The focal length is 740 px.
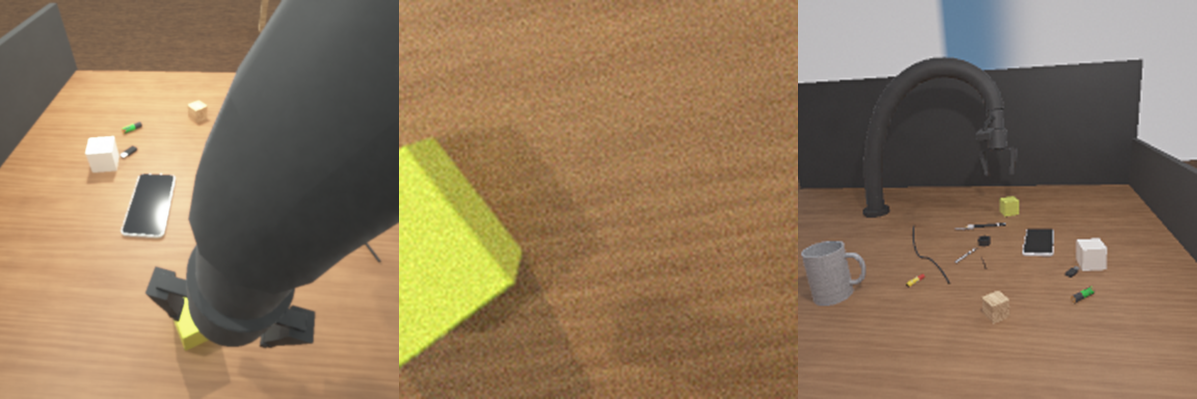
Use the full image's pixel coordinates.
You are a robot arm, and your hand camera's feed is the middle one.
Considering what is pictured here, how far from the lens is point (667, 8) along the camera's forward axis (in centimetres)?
24.9

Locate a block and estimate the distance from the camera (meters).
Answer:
[405,256], 0.205 meters

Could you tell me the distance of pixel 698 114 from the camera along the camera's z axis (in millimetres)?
254

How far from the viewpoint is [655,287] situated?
0.261 meters

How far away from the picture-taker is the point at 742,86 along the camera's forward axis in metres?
0.253
